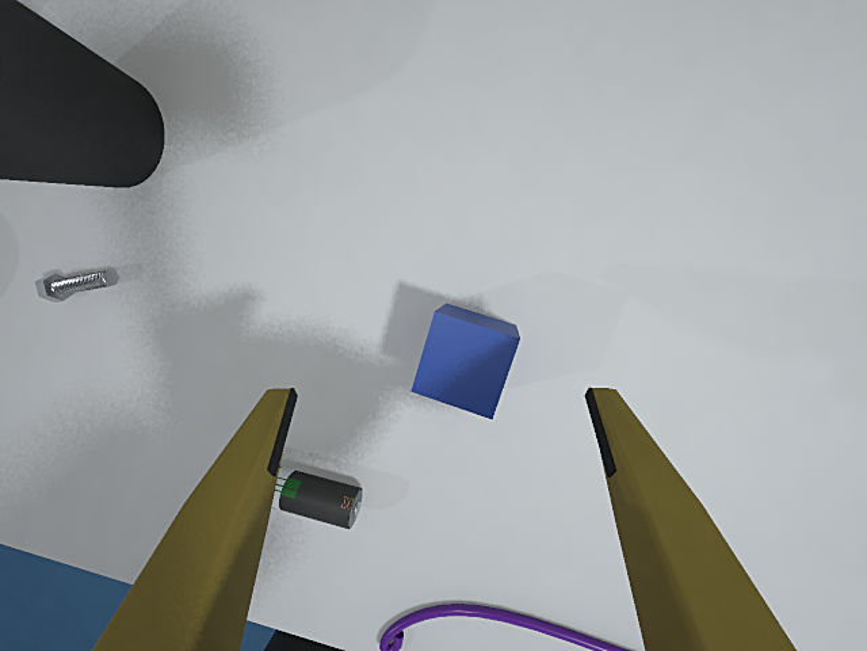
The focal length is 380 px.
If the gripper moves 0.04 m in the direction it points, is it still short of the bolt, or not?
Yes.
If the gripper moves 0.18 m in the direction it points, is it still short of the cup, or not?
No.
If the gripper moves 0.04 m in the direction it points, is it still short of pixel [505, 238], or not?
Yes.
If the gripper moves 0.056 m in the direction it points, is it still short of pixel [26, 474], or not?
No.
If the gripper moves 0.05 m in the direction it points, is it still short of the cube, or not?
No.
